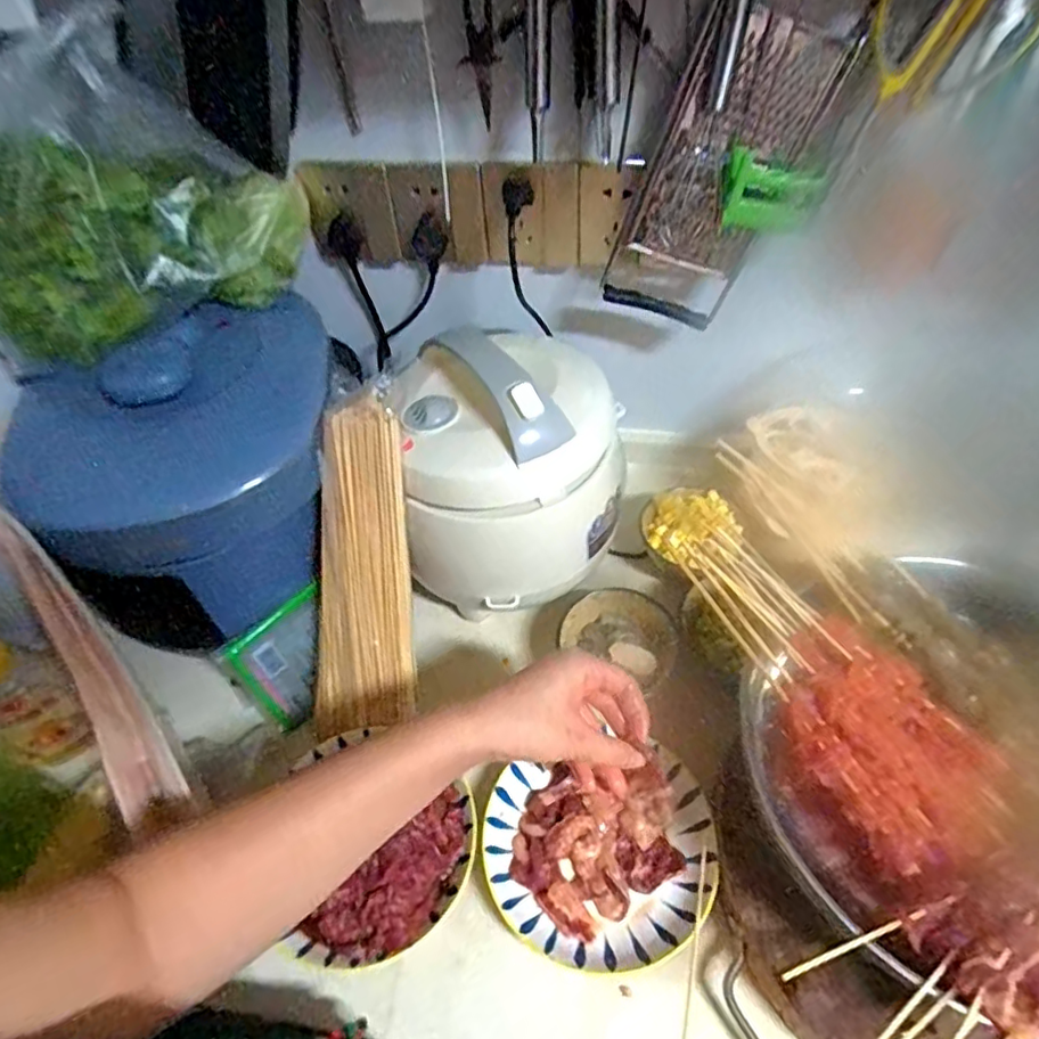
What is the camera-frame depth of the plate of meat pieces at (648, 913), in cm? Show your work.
Edges: (481, 862), (718, 862)
Physical size parallel to the image plane ≈ 18.5 cm
Size in the image = 718 − 481 = 237 px
Focal length ≈ 660 px
Distance from the camera = focal length × physical size ÷ size in the image = 660 × 18.5 ÷ 237 = 51.5 cm
